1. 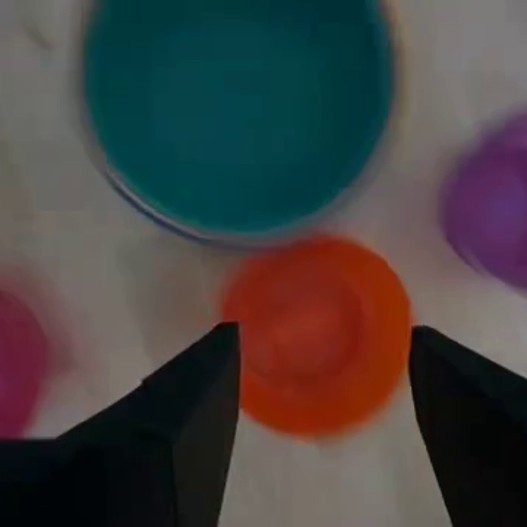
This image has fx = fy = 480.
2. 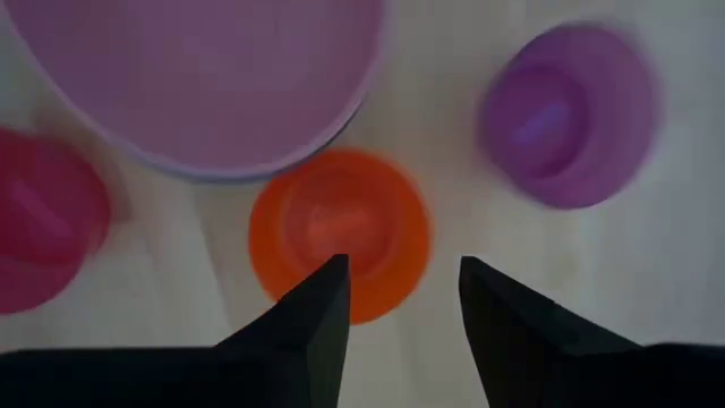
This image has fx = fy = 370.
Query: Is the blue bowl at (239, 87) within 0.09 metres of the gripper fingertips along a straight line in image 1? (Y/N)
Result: N
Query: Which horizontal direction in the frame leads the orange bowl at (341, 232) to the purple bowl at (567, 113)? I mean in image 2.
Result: right
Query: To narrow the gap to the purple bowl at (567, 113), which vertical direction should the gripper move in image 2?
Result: up
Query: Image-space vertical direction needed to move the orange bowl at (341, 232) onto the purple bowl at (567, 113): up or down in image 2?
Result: up
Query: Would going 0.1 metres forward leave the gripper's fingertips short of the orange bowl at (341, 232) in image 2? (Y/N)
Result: Y
